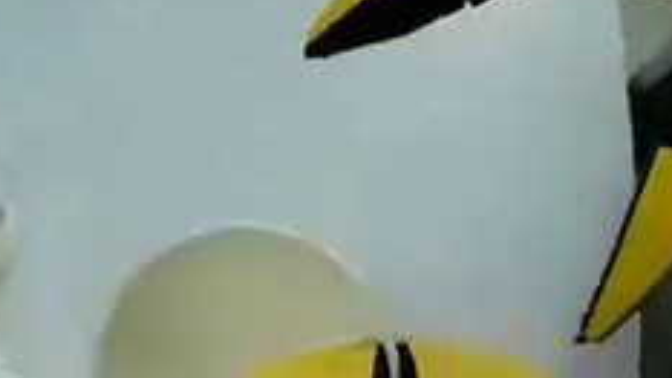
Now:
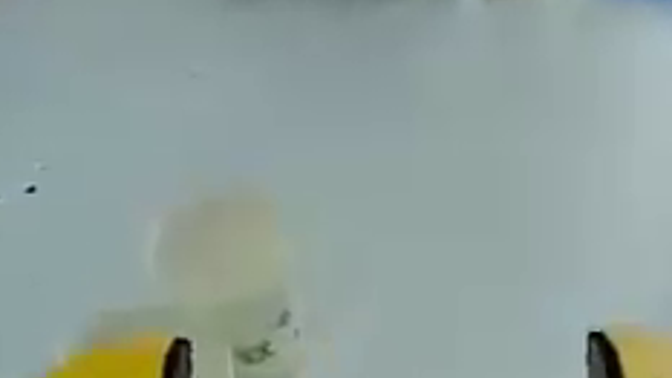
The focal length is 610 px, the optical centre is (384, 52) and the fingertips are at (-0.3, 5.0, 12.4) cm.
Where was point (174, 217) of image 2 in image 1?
out of view
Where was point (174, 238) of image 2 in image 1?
out of view
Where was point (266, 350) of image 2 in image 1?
out of view
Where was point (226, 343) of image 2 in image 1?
out of view
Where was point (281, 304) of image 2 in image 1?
out of view
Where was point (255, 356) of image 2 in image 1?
out of view
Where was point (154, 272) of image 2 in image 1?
out of view
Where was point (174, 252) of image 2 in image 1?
out of view
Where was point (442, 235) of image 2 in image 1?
[138, 94]
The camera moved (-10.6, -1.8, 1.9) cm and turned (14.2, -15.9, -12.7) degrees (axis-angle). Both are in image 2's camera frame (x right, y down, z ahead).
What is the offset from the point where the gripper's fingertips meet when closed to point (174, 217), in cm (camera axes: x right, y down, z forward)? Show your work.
In image 1: out of view, so can't triangulate
Depth by eye ≈ 27.5 cm
Right of the camera ≈ -10.1 cm
Down from the camera ≈ 8.0 cm
From the fingertips = (right, down, depth) − fingertips = (-10.1, 8.0, 27.5) − (-0.3, 5.0, 12.4) = (-9.8, 3.0, 15.1) cm
Between the fingers? no
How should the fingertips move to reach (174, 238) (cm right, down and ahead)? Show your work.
In image 1: out of view, so can't triangulate
Depth by eye ≈ 26.4 cm
Right of the camera ≈ -9.8 cm
Down from the camera ≈ 8.6 cm
From the fingertips = (right, down, depth) − fingertips = (-9.8, 8.6, 26.4) − (-0.3, 5.0, 12.4) = (-9.5, 3.6, 14.0) cm
Between the fingers? no
